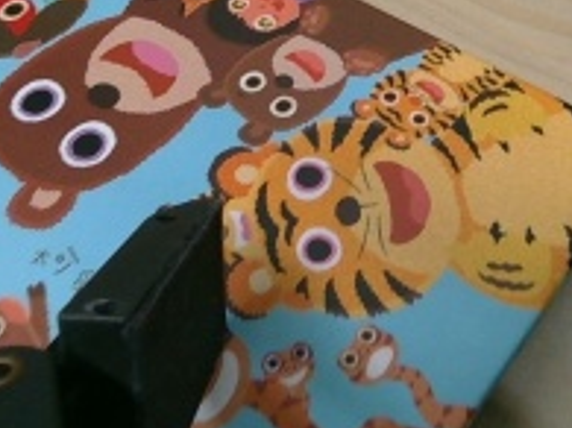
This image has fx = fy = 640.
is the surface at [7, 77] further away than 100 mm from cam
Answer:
yes
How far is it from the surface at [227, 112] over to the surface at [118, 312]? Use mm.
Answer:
73 mm
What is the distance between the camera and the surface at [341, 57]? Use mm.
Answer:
135 mm
